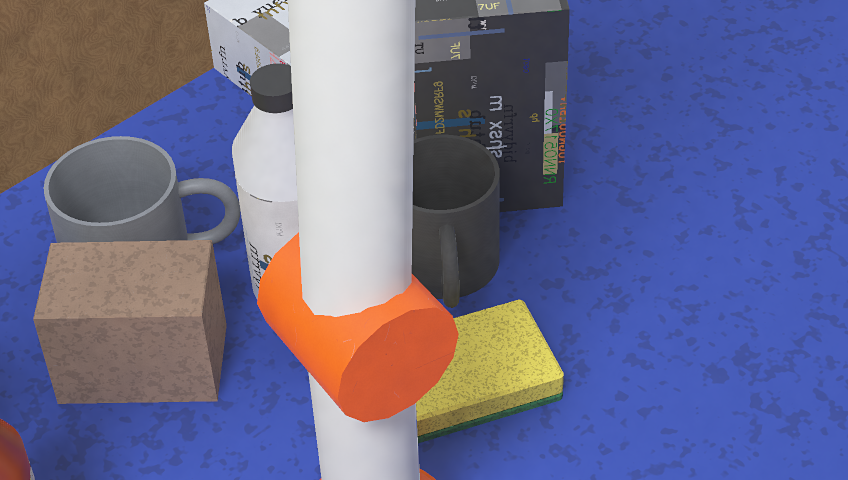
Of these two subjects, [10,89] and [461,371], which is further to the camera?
[10,89]

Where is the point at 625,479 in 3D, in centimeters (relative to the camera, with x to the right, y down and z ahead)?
(11.8, 14.0, 98.7)

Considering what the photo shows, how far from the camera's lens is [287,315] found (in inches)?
31.51

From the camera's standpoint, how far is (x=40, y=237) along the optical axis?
1146 millimetres

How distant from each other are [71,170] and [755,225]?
0.453 meters

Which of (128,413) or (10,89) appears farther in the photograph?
(10,89)

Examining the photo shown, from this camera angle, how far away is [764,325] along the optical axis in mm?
1069

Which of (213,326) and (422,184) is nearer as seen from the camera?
(213,326)

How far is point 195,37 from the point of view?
67.24 inches

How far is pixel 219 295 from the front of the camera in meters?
1.054

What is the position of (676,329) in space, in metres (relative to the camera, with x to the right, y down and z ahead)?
(0.160, 0.057, 1.069)

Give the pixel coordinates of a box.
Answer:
(498,87)

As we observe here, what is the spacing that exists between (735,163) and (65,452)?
0.495 metres

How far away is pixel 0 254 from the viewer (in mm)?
1136

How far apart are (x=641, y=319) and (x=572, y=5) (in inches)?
12.99

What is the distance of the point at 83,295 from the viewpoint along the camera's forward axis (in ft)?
3.272

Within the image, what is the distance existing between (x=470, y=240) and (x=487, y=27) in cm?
13.3

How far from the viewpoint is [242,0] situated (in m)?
1.224
